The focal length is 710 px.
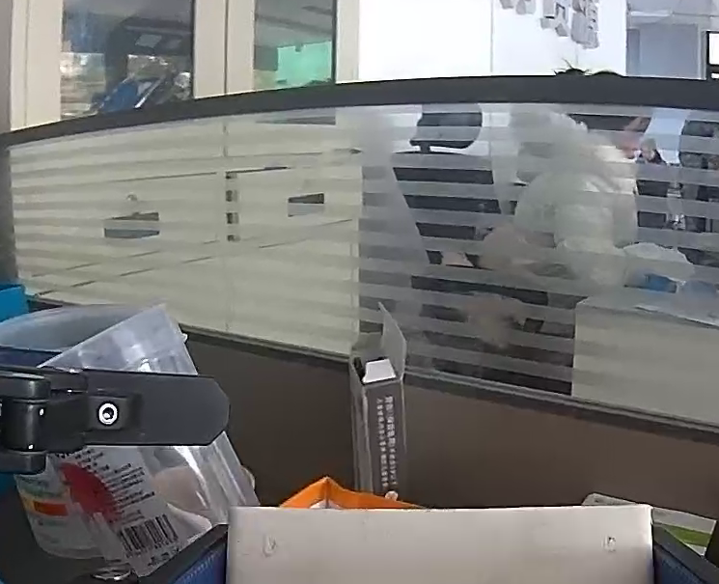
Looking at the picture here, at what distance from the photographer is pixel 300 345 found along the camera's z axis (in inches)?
23.65

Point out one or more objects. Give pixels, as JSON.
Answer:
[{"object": "orange box", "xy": [330, 495]}]

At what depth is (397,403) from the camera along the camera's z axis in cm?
47.3

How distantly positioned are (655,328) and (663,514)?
12.1 cm

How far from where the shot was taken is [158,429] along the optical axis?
0.171 m

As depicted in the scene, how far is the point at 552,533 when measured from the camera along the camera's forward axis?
0.382 ft

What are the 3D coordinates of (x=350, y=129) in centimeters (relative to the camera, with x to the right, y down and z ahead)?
(-0.8, -12.2, 53.5)

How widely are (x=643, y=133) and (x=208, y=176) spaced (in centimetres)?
37.9

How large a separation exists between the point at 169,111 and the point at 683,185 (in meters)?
0.460

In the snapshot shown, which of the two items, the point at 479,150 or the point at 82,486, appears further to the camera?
the point at 479,150

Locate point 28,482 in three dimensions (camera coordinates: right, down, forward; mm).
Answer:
(-257, 138, 498)

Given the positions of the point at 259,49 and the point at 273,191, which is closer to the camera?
the point at 273,191

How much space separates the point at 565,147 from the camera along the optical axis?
441 mm

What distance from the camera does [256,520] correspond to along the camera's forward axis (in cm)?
12.2

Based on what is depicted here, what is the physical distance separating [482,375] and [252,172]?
25.9 centimetres

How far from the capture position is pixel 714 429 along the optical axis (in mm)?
406

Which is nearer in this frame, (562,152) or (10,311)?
(562,152)

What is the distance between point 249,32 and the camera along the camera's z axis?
49.03 inches
